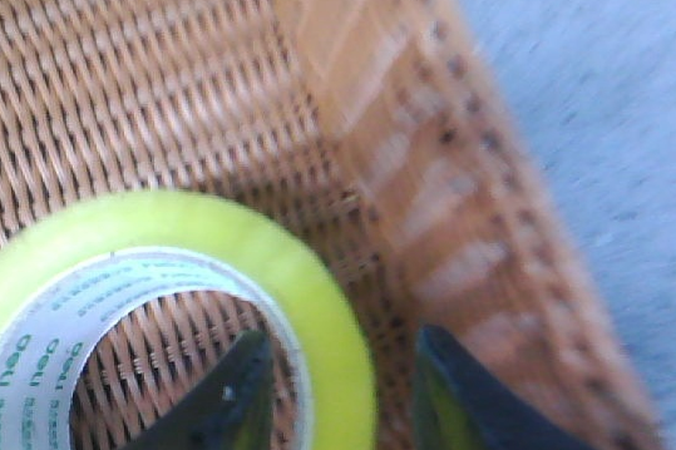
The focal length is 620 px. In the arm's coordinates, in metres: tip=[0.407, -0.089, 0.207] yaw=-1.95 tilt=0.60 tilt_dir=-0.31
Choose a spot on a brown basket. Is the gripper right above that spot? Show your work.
Brown basket: pixel (311, 88)
Going straight down, the gripper lands at: (339, 397)
Offset right in the image ≈ -0.012 m
Offset up in the image ≈ 0.102 m
Image right, in the arm's axes = (cos(yaw), sin(yaw)) = (cos(-1.95), sin(-1.95)) = (-0.370, -0.929)
Image up, in the arm's axes = (-sin(yaw), cos(yaw)) = (0.929, -0.370)
Move = offset right × image right + offset up × image up = -0.012 × (-0.370, -0.929) + 0.102 × (0.929, -0.370) = (0.099, -0.027) m
Goal = tip + move = (0.407, -0.089) + (0.099, -0.027) = (0.506, -0.116) m
Length of the move = √(0.099² + (-0.027)²) = 0.103 m
Lined up (within 0.02 m)? 0.103 ≥ 0.02, so no
